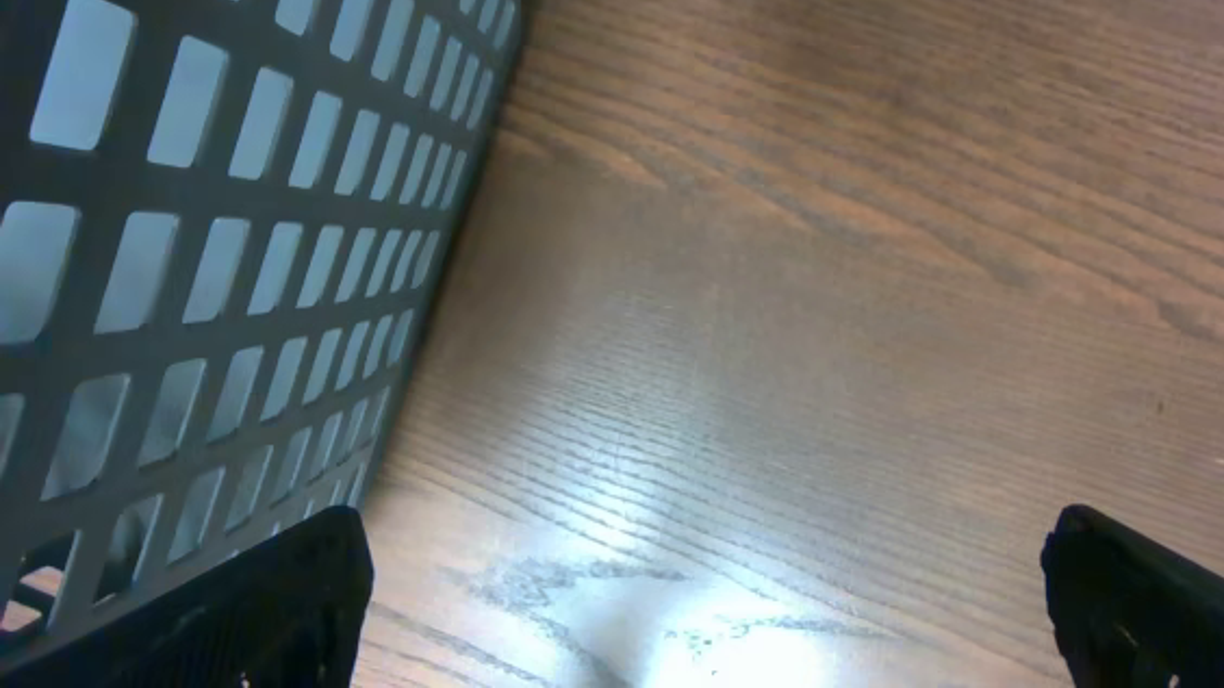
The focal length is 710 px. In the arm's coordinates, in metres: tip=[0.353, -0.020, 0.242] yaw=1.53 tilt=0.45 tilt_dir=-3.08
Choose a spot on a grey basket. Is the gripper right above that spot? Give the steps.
Grey basket: at (257, 51)
Spot straight below the gripper: (721, 363)
Gap right in the image ≈ -0.103 m
Gap up in the image ≈ 0.089 m
Image right, in the arm's axes = (cos(yaw), sin(yaw)) = (cos(1.53), sin(1.53)) = (0.041, 0.999)
Image up, in the arm's axes = (-sin(yaw), cos(yaw)) = (-0.999, 0.041)
Move = gap right · image right + gap up · image up = -0.103 · (0.041, 0.999) + 0.089 · (-0.999, 0.041) = (-0.093, -0.099) m
New position = tip + move = (0.353, -0.020) + (-0.093, -0.099) = (0.260, -0.119) m
Length of the move = √((-0.093)² + (-0.099)²) = 0.136 m
Lined up (within 0.02 m)? 0.136 ≥ 0.02, so no
